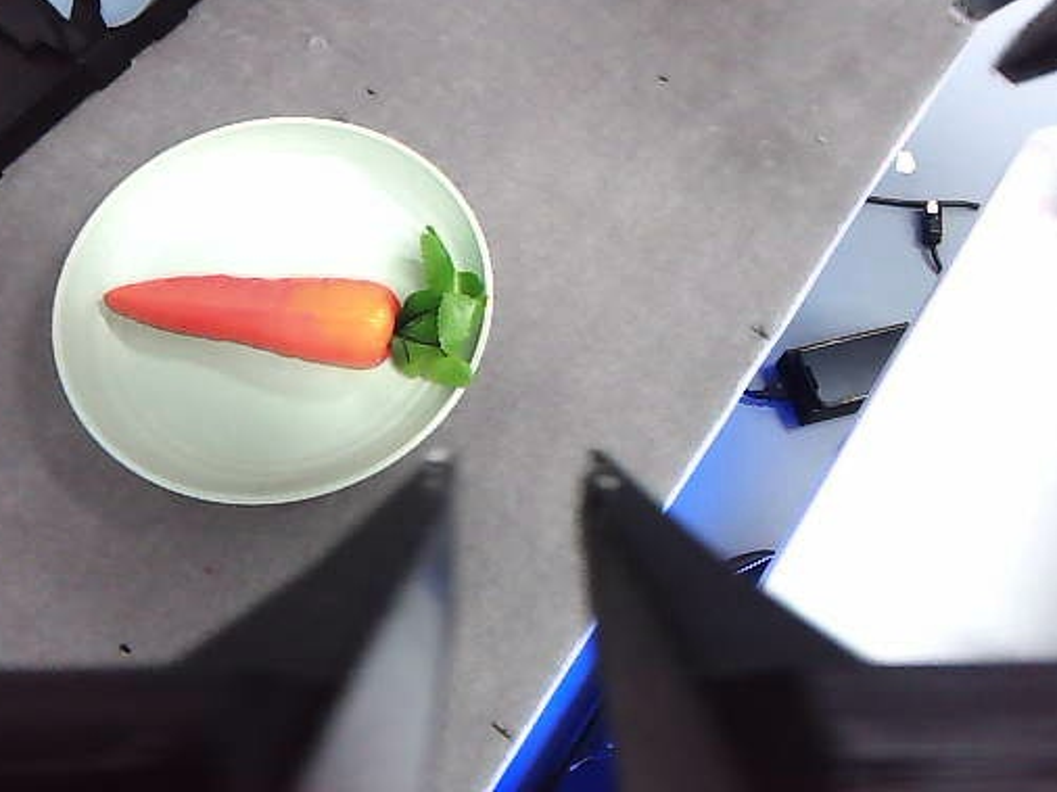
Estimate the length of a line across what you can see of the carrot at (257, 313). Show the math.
Physical span ≈ 14.1 cm
Endpoints: (105, 298), (394, 327)
Span in pixels = sqrt((394 - 105)^2 + (327 - 298)^2) = 290 px
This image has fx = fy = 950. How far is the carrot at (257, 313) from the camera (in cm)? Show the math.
Depth = focal length * physical span / span in pixels = 950 * 14.1 / 290 = 46.2 cm
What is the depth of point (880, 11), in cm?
56.5
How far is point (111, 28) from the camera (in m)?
0.51
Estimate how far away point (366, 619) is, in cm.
8.6
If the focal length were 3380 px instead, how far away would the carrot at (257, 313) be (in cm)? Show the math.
Depth = focal length * physical span / span in pixels = 3380 * 14.1 / 290 = 164.3 cm
